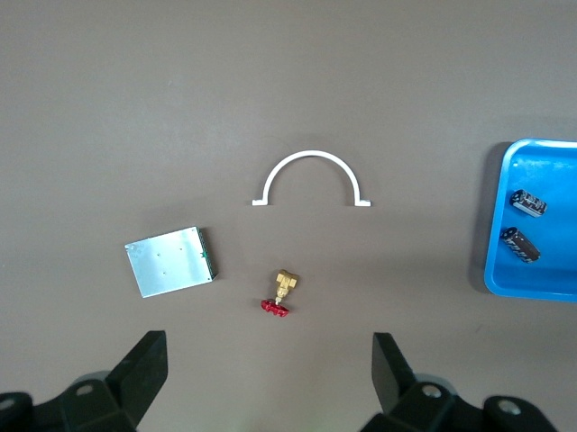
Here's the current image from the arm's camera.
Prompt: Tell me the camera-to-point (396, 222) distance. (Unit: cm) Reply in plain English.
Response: In this image, the depth of point (396, 222) is roughly 61 centimetres.

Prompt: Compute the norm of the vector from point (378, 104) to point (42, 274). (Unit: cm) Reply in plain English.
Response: The Euclidean distance from point (378, 104) to point (42, 274) measures 68 centimetres.

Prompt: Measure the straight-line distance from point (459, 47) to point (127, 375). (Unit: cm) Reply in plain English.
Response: The actual distance between point (459, 47) and point (127, 375) is close to 65 centimetres.

